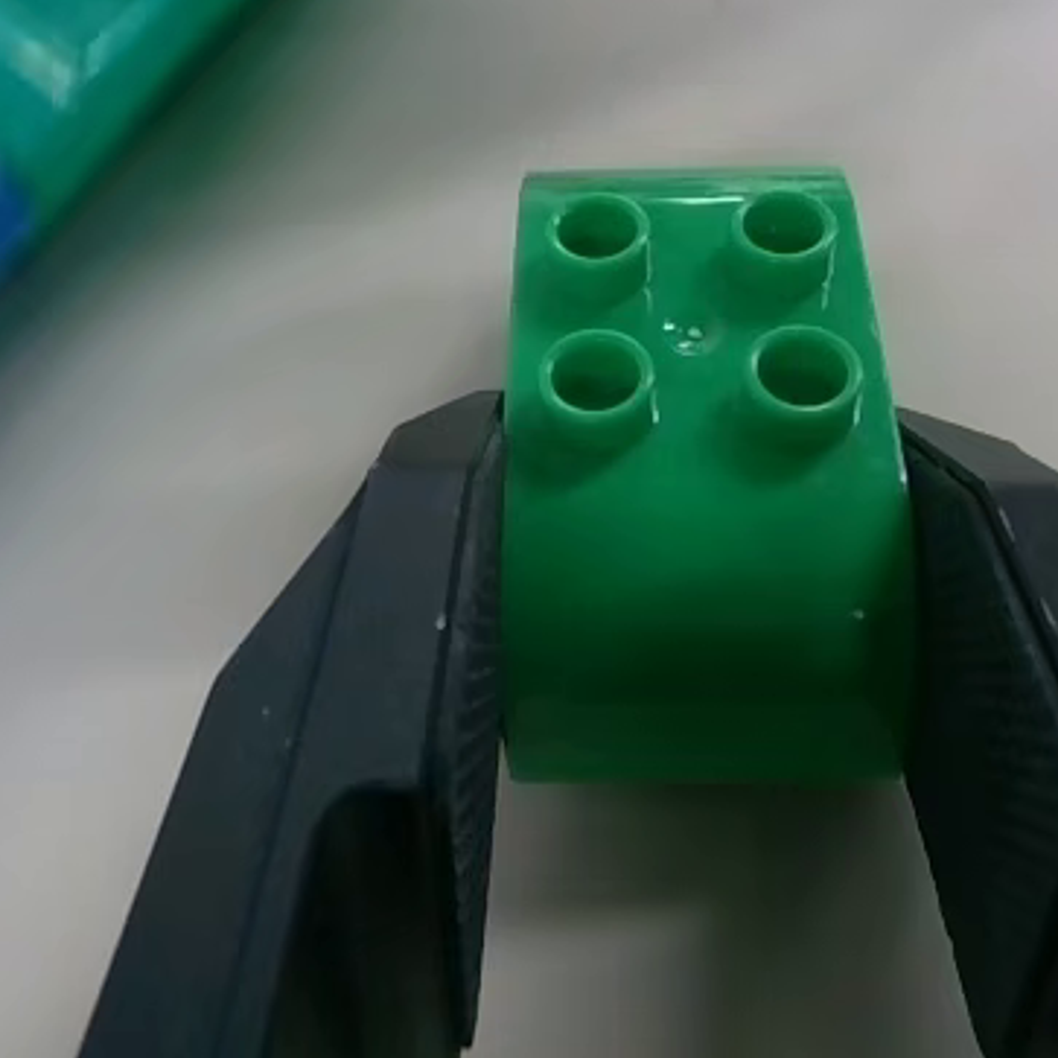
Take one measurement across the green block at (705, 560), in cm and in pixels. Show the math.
Actual size ≈ 5.5 cm
Opposite edges: (698, 172), (709, 778)
Apparent size = √((709 − 698)² + (778 − 172)²) = 606 px
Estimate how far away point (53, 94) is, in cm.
13.2
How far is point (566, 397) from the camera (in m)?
0.094
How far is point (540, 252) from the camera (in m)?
0.104
